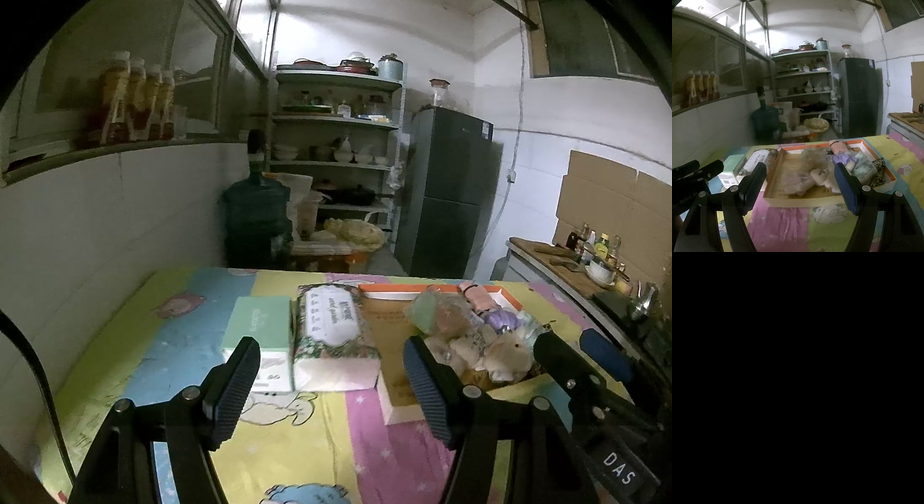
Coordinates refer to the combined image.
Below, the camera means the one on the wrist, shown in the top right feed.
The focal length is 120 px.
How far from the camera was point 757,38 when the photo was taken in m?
1.650

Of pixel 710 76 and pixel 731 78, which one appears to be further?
pixel 731 78

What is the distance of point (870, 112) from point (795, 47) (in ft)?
6.198

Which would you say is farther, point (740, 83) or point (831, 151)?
point (740, 83)

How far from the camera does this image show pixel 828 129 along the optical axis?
4.598 ft

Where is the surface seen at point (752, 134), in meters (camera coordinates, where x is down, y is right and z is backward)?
(0.078, -0.433, -1.070)

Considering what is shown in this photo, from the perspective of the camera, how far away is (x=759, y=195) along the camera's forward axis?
0.834 feet

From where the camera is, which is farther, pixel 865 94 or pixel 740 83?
pixel 865 94

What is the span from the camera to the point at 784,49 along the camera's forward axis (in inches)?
69.37

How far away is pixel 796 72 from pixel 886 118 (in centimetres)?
177.5

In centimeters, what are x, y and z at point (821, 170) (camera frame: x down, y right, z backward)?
(10.6, 5.5, -26.4)

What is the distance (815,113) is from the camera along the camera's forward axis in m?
2.074

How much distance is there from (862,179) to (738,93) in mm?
1069

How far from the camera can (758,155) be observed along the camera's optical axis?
33.4 centimetres

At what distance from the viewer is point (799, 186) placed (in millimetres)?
241

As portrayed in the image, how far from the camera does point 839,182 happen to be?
9.5 cm

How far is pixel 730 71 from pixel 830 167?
1119 mm
